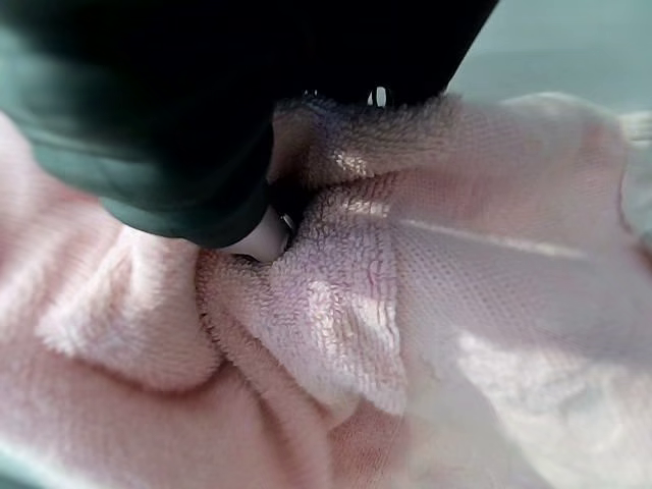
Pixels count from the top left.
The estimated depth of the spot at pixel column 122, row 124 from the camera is 58 mm.
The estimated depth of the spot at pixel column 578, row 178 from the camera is 130 mm.
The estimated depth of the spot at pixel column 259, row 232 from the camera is 76 mm.
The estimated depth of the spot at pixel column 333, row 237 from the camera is 83 mm.
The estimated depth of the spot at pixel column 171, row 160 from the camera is 66 mm.
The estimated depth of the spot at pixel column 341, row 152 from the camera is 84 mm.
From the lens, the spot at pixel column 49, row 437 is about 93 mm away.
